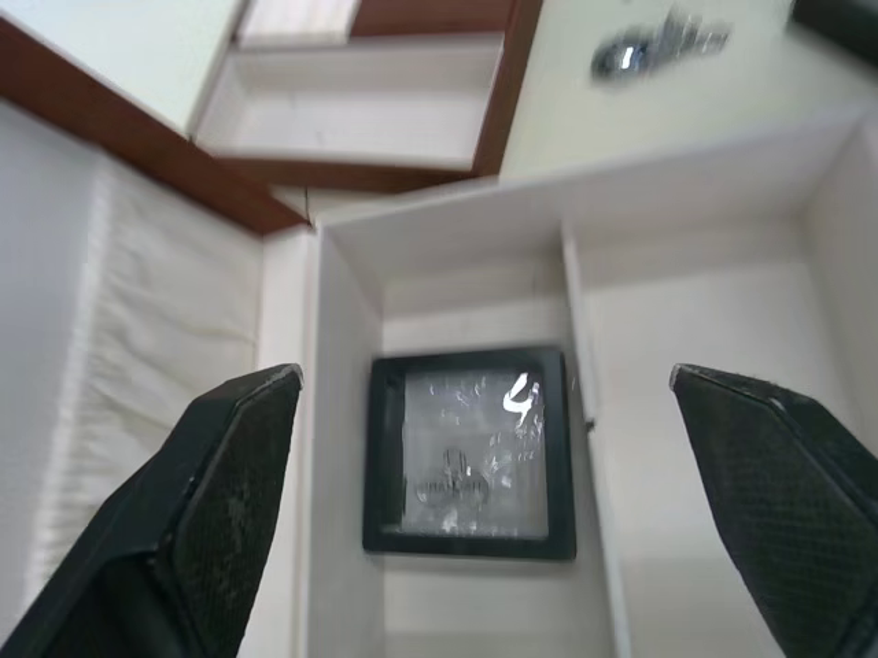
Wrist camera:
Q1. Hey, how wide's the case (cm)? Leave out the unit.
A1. 7.2

